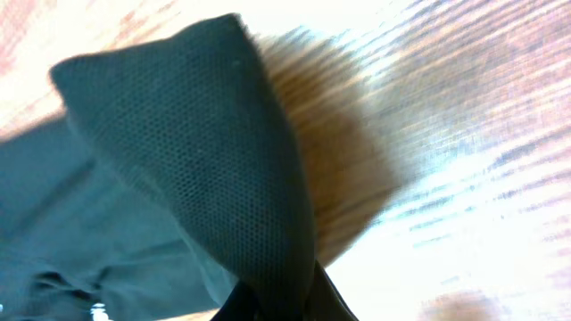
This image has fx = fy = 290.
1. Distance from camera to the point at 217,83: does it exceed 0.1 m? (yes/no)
No.
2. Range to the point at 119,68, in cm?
Measured from the camera, the point at 119,68 is 8.1 cm away.
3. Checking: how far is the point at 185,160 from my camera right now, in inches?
The point at 185,160 sits 3.1 in from the camera.
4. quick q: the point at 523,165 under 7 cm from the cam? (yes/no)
No.
